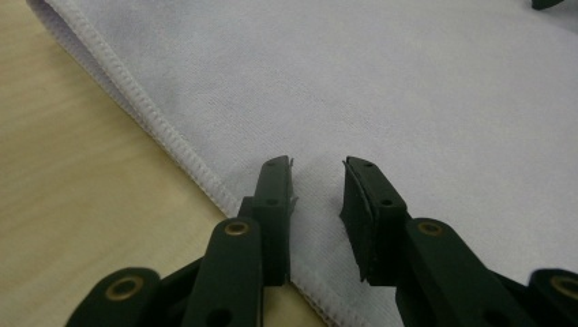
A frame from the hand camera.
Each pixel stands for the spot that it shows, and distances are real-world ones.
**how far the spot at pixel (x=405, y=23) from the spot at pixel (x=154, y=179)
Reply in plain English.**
The distance is about 19.5 cm.

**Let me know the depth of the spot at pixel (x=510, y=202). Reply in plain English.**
It's 15.2 cm away.

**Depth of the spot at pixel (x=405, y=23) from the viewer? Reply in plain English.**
The depth is 20.8 cm.

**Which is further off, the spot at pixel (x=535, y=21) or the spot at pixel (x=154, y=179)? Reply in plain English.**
The spot at pixel (x=535, y=21), I'd say.

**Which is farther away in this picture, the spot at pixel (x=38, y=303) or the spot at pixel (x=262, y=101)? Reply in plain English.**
The spot at pixel (x=262, y=101), I'd say.

